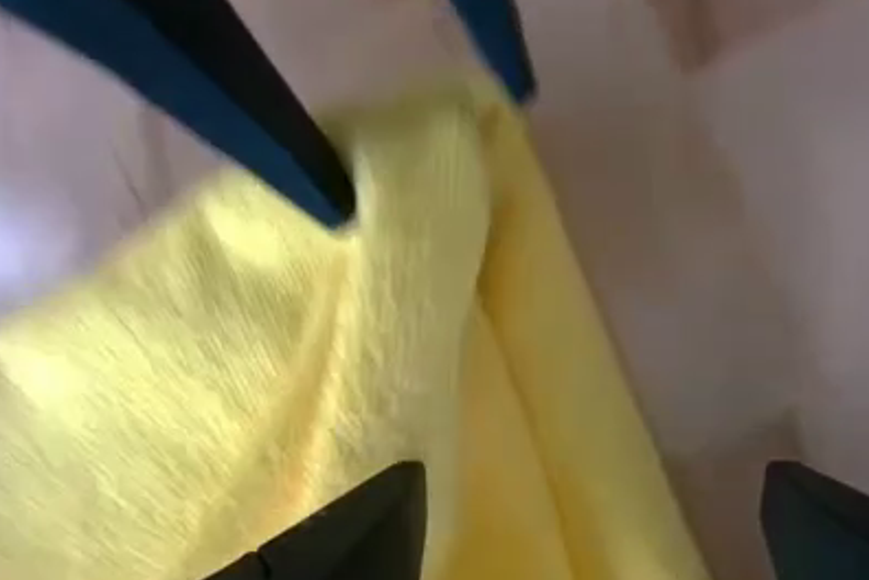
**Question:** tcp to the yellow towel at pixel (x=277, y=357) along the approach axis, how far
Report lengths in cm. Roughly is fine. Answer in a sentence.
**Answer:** The fingertips would come level with the yellow towel at pixel (x=277, y=357) after a forward move of 5cm.

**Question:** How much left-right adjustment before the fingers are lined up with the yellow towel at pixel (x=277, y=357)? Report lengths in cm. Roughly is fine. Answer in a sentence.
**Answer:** Centering the tool tip on the yellow towel at pixel (x=277, y=357) calls for a sideways translation of 7cm to the left.

